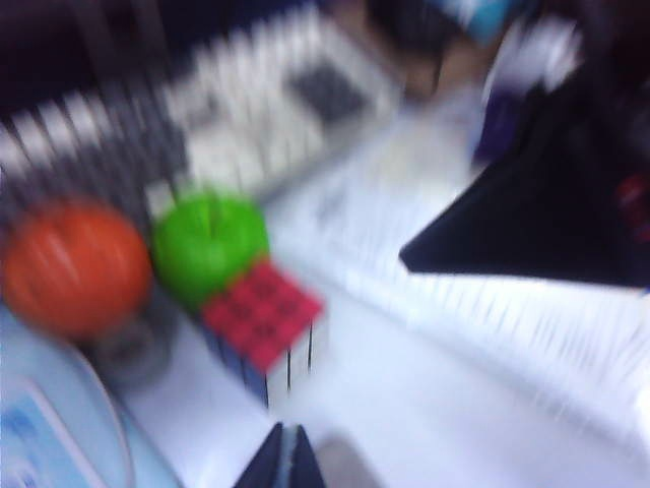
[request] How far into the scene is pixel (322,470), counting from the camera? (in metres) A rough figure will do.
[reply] 0.27 m.
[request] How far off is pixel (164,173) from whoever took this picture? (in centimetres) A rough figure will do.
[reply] 35 cm.
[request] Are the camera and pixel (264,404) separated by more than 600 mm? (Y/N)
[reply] N.
